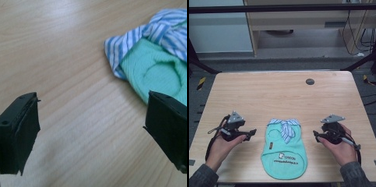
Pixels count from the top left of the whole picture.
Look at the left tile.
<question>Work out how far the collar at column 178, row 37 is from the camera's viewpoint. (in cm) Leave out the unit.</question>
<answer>19.7</answer>
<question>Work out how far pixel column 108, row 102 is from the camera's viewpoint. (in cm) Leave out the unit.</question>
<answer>17.1</answer>
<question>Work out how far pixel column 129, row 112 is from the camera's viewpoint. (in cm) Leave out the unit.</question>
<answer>16.9</answer>
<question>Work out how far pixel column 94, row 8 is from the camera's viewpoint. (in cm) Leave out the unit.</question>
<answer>24.1</answer>
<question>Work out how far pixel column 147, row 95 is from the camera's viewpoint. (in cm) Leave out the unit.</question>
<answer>17.2</answer>
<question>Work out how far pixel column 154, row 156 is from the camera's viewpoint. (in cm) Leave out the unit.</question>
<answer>15.2</answer>
